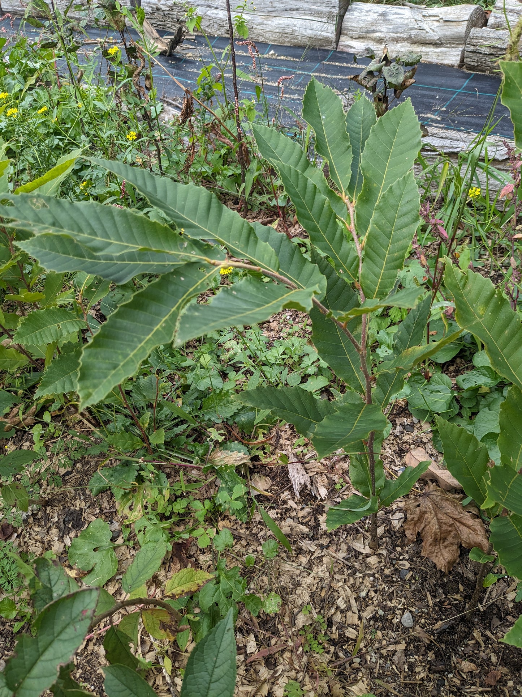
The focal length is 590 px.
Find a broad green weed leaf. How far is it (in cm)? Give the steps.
Location: (94, 553)
Edge pixels: (93, 521), (96, 585)
Size in pixels = sqrt((96 - 93)^2 + (585 - 521)^2) = 64 px
Real size ≈ 8.3 cm
Depth = focal length * real size / size in pixels = 590 * 8.3 / 64 = 76.5 cm
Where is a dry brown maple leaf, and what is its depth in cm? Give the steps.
Location: (443, 526)
Edge pixels: (408, 498), (486, 553)
Size in pixels = sqrt((486 - 408)^2 + (553 - 498)^2) = 95 px
Real size ≈ 12.1 cm
Depth = focal length * real size / size in pixels = 590 * 12.1 / 95 = 75.1 cm
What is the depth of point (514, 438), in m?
0.598
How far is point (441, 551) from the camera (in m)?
0.743
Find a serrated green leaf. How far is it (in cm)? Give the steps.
Location: (198, 214)
Edge pixels: (93, 158), (277, 263)
Size in pixels = sqrt((277 - 93)^2 + (263 - 158)^2) = 212 px
Real size ≈ 17.5 cm
Depth = focal length * real size / size in pixels = 590 * 17.5 / 212 = 48.7 cm
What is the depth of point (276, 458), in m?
0.892
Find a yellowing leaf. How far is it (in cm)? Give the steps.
Location: (186, 582)
Edge pixels: (165, 590), (211, 573)
Size in pixels = sqrt((211 - 165)^2 + (590 - 573)^2) = 49 px
Real size ≈ 5.8 cm
Depth = focal length * real size / size in pixels = 590 * 5.8 / 49 = 69.8 cm
